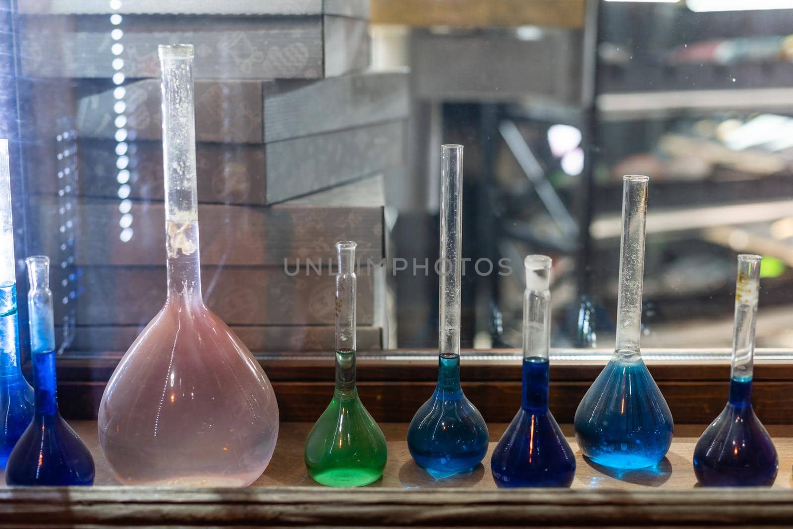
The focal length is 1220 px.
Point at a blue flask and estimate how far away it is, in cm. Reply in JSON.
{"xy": [535, 419], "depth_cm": 87.1}
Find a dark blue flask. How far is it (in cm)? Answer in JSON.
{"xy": [738, 420], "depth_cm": 88.0}
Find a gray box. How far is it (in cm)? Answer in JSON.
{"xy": [224, 228], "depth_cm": 101.9}
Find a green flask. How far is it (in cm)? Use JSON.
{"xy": [347, 415], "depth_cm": 90.5}
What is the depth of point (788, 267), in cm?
108.2
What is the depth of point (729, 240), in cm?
112.8
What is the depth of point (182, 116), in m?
0.88
